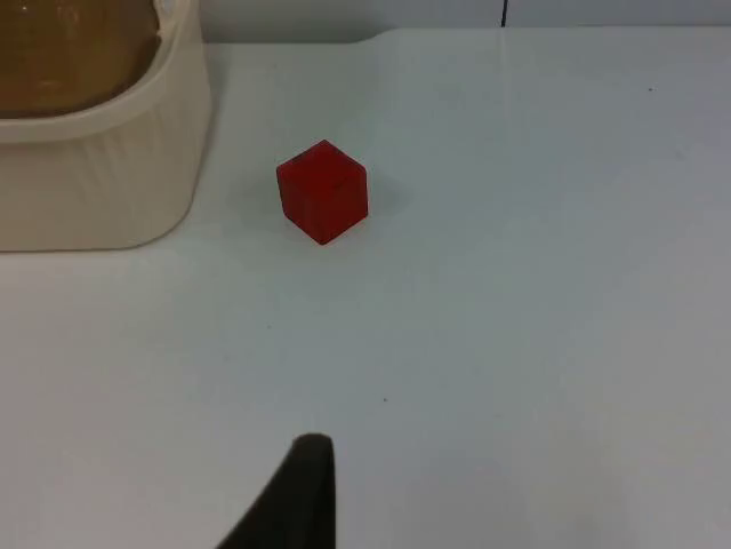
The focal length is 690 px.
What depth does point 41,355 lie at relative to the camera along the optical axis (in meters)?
0.477

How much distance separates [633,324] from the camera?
0.476 m

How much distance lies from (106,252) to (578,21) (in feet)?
1.730

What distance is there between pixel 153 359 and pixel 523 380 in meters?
0.245

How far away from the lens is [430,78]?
0.685 meters

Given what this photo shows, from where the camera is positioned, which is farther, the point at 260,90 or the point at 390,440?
the point at 260,90

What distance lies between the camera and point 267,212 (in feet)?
1.851

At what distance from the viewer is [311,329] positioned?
0.482 metres

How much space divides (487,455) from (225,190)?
12.33 inches

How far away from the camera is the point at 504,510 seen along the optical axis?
0.391 metres

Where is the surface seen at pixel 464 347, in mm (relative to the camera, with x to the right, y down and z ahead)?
(67, 35, 467)

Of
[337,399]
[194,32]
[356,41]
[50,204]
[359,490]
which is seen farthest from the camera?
[356,41]

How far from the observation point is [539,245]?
1.734 feet

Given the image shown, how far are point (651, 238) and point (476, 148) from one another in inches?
6.56

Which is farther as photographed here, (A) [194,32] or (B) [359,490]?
(A) [194,32]

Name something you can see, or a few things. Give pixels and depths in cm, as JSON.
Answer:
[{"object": "block", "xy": [322, 191], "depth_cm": 50.7}, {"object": "box wall", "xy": [103, 172], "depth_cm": 47.4}]

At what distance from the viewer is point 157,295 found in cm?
50.9

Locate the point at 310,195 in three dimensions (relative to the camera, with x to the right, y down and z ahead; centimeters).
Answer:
(-3.9, -7.2, 50.6)
